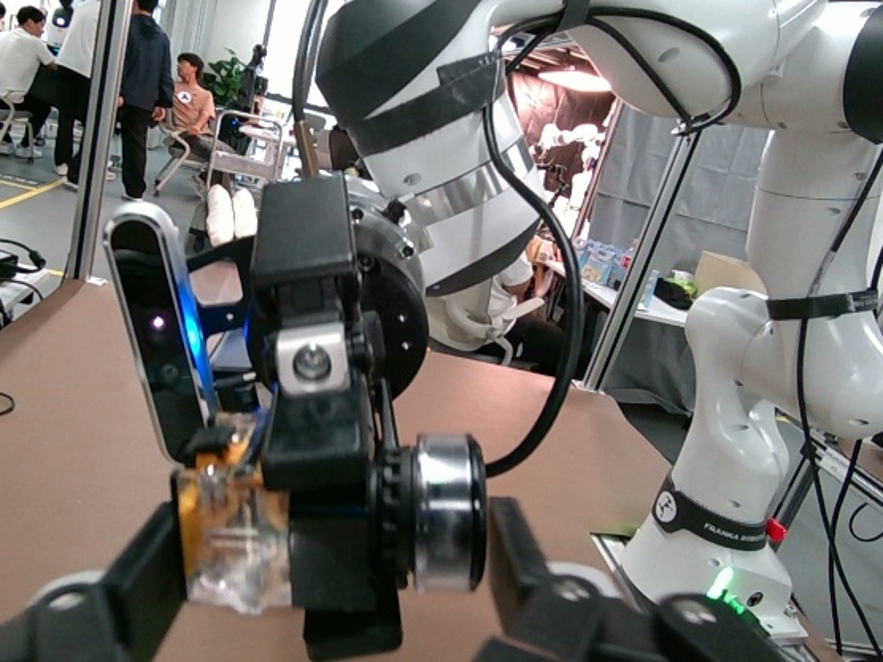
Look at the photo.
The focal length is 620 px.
- How far the fingers are from the switch near (x=234, y=535)? Reply in plain English.
- Straight-line range from the fingertips to the switch near (x=234, y=535): 3.5 centimeters.
